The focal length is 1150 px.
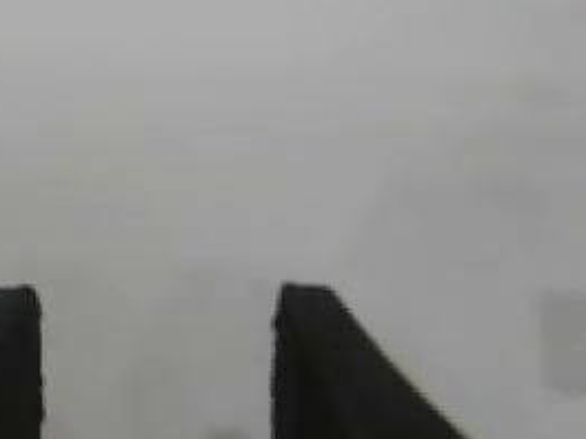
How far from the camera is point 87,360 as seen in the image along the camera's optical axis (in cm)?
18.3

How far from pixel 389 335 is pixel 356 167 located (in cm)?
3.3

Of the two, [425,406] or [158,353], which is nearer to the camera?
[425,406]

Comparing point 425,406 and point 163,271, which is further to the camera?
point 163,271

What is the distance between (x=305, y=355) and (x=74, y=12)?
0.453ft

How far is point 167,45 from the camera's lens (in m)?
0.222

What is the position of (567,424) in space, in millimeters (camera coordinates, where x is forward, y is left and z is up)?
(182, -40, -30)

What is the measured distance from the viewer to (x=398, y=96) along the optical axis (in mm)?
217

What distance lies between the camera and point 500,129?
0.213 metres

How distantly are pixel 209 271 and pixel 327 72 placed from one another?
50 mm

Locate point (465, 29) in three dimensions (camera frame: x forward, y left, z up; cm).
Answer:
(22.8, -3.3, 3.7)

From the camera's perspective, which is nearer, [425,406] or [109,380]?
[425,406]

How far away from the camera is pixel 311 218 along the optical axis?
7.87 inches

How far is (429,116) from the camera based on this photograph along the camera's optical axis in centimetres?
21.4

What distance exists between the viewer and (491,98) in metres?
0.217

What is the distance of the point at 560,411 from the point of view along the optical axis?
0.184 metres

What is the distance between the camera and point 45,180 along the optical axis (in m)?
0.202

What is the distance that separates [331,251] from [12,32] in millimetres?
79

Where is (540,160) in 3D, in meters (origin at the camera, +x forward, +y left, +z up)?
(0.209, -0.043, 0.011)
